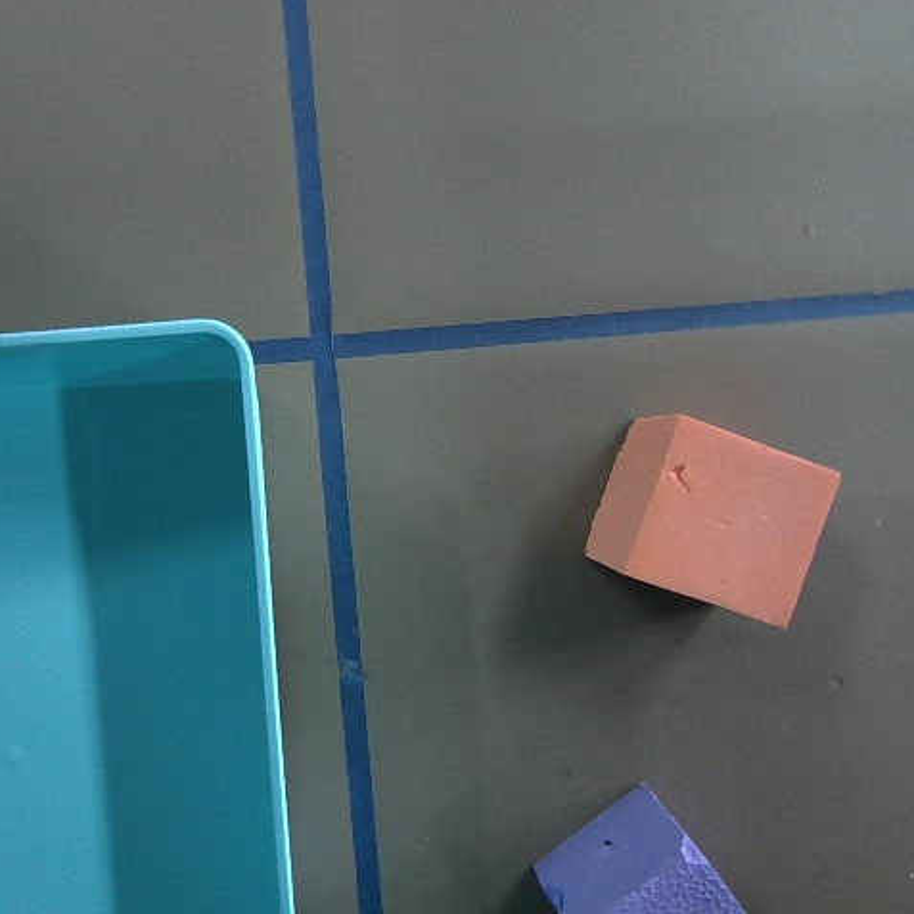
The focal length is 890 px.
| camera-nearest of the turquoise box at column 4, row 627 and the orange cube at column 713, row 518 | The orange cube |
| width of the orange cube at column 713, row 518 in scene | 3 inches |
